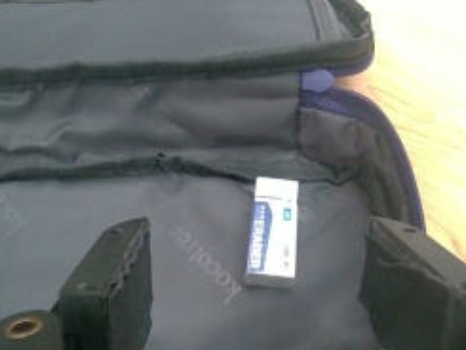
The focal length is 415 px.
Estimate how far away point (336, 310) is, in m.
0.145
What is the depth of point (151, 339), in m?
0.143
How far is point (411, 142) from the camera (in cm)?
19.8
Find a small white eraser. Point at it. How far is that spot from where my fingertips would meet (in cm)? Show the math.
Where the fingertips would meet: pixel (254, 248), depth ≈ 11.2 cm
Small white eraser: pixel (273, 231), depth ≈ 15.4 cm
Ahead = object depth - fingertip depth = 15.4 - 11.2 = 4.2 cm
Right of the fingertips ≈ 1.0 cm
Down from the fingertips ≈ -0.4 cm
Distance = √(ahead² + right² + down²) = √(4.2² + 1.0² + (-0.4)²) = 4.3 cm
